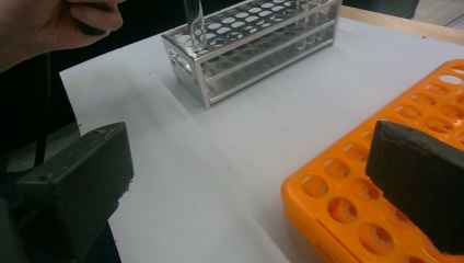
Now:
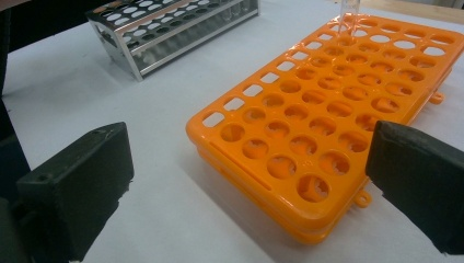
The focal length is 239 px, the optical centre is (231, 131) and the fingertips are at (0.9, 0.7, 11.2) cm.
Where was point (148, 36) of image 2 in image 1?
[221, 64]
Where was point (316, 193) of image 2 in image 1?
out of view
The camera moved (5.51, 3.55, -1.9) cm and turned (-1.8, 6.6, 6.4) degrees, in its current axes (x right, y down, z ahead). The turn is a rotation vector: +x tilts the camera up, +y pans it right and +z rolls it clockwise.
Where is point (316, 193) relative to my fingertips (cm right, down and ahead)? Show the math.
Match in image 1: out of view, so can't triangulate
Depth ≈ 14.1 cm
Right of the camera = (x - centre x) * depth / focal length = (316 - 231) * 14.1 / 239 = 5.0 cm
Down from the camera = (y - centre y) * depth / focal length = (193 - 131) * 14.1 / 239 = 3.7 cm
From the fingertips = (right, down, depth) - fingertips = (5.0, 3.7, 14.1) - (0.9, 0.7, 11.2) = (4.1, 3.0, 2.9) cm
Would the fingertips close on that exact spot? no
